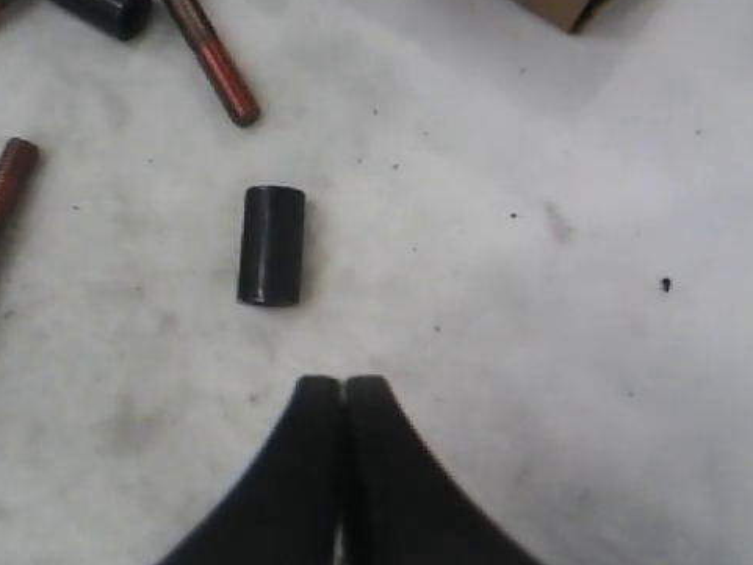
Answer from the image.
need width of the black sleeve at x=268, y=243 1.7 centimeters
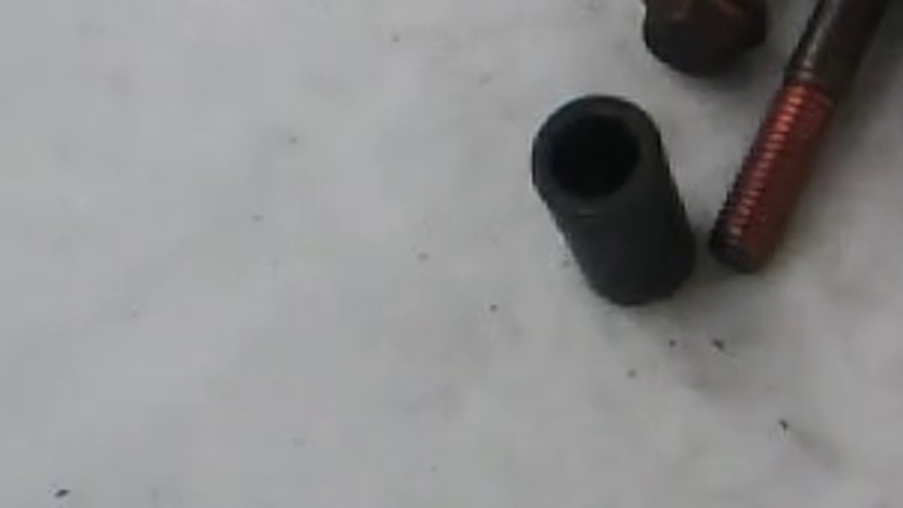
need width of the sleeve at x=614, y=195 1.7 centimeters
